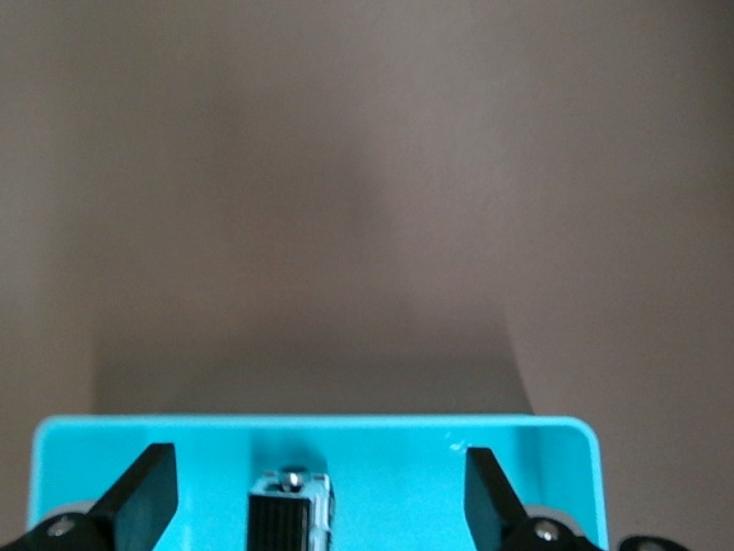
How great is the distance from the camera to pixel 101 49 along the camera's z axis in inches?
18.60

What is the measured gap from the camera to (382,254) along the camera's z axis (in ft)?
1.314

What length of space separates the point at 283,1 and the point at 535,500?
1.527ft

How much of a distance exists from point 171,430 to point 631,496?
1.117 ft

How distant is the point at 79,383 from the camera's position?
42.7 centimetres

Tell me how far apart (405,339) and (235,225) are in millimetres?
176

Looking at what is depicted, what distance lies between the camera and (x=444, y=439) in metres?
0.368

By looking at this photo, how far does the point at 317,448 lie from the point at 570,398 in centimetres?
19.2

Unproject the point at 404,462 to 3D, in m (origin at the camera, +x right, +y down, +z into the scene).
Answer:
(0.028, 0.140, 0.370)

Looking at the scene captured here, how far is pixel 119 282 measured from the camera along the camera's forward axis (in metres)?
0.434

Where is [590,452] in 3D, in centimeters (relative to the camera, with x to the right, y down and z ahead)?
(12.1, 9.5, 26.7)

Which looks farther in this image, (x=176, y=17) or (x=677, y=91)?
(x=176, y=17)

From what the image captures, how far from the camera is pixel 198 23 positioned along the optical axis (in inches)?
18.07

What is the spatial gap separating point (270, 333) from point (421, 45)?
0.275 m

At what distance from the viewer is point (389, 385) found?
1.262 feet

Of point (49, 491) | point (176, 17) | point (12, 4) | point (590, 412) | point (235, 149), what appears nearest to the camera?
point (49, 491)

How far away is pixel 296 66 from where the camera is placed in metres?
0.436

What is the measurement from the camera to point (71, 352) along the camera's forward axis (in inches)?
17.01

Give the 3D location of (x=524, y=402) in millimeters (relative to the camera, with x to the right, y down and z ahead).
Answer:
(117, 94, 368)

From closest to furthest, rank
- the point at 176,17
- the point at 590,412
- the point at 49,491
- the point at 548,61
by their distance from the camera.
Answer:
the point at 49,491, the point at 590,412, the point at 548,61, the point at 176,17

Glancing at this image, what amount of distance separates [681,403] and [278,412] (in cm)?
29.9

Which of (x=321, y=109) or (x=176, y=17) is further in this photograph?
(x=176, y=17)

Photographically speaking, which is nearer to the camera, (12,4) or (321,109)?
(321,109)
